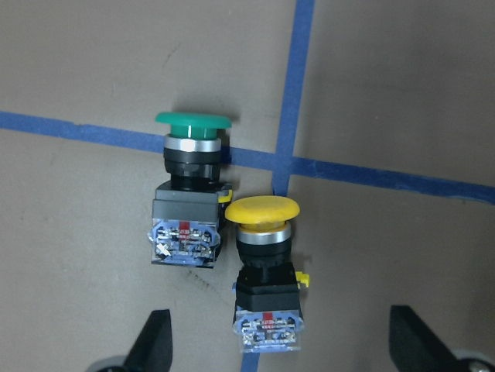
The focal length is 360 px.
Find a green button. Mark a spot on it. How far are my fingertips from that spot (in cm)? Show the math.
Where the fingertips would meet: pixel (277, 316), depth ≈ 16.0 cm
Green button: pixel (188, 125), depth ≈ 17.0 cm
Forward = object depth - fingertip depth = 17.0 - 16.0 = 1.0 cm
Right of the fingertips ≈ -4.2 cm
Down from the fingertips ≈ -8.7 cm
Total distance = √(forward² + right² + down²) = √(1.0² + (-4.2)² + (-8.7)²) = 9.7 cm
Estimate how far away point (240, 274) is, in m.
0.197
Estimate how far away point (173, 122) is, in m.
0.170
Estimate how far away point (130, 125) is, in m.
0.203
